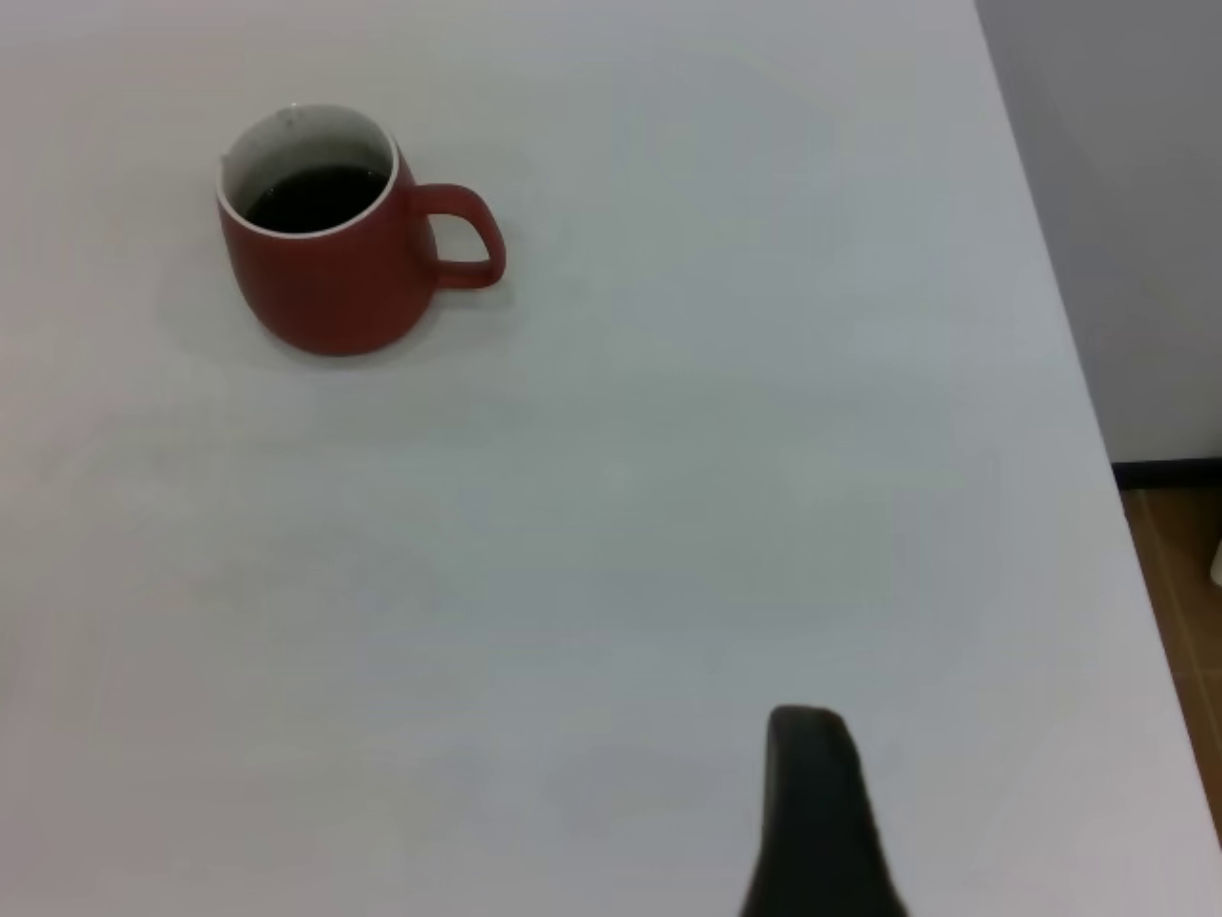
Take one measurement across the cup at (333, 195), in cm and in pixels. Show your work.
Physical size ≈ 11.7 cm
Endpoints: (284, 109), (410, 328)
Apparent size = √((410 - 284)² + (328 - 109)²) = 253 px
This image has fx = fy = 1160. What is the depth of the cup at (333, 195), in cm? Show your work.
Distance from the camera = focal length × physical size / apparent size = 1160 × 11.7 / 253 = 53.6 cm
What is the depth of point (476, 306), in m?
0.60
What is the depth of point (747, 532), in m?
0.54
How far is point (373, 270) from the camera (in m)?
0.54
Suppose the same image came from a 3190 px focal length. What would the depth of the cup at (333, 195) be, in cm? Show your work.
Distance from the camera = focal length × physical size / apparent size = 3190 × 11.7 / 253 = 147.5 cm
